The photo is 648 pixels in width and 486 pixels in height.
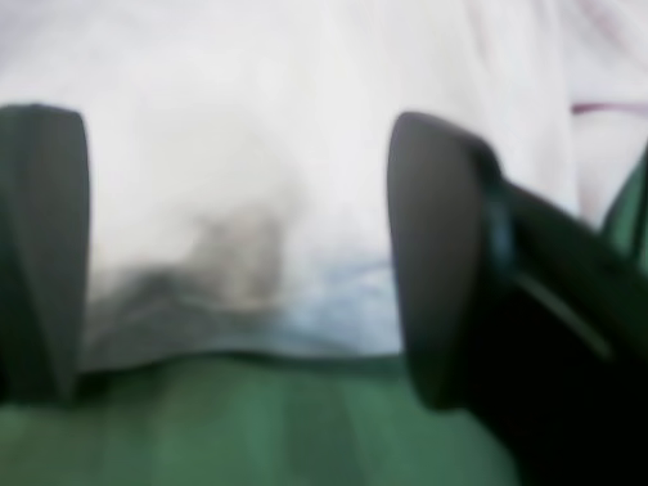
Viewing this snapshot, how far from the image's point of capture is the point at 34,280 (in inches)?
3.23

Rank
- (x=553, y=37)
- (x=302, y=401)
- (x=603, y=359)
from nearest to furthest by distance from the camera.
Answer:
(x=603, y=359), (x=553, y=37), (x=302, y=401)

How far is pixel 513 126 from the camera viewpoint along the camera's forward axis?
14.0 cm

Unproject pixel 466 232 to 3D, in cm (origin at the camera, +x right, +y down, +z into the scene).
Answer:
(1.7, -0.1, 8.8)

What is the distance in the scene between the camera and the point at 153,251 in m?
0.157

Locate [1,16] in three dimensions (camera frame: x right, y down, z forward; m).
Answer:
(-0.078, -0.055, 0.160)

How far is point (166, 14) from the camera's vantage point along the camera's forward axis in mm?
163

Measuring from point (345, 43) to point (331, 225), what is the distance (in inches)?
1.64

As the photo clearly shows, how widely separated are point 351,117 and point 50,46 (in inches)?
2.96

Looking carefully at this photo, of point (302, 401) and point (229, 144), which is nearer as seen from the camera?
point (229, 144)

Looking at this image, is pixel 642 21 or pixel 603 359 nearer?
pixel 603 359

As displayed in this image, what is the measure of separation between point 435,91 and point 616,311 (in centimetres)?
8.3

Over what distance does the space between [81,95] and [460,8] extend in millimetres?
90

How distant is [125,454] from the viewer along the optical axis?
20.0 centimetres

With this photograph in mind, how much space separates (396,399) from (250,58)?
0.094 m

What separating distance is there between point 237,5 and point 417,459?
0.407ft

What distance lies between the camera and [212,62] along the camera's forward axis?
0.535 feet

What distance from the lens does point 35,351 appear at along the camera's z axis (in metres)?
0.085

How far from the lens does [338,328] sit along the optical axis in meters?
0.168

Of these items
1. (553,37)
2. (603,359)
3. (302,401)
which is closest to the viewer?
(603,359)

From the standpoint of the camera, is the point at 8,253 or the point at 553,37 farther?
the point at 553,37

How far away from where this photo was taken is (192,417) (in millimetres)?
195

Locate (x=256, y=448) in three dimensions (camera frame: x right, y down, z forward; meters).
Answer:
(-0.019, 0.056, 0.195)
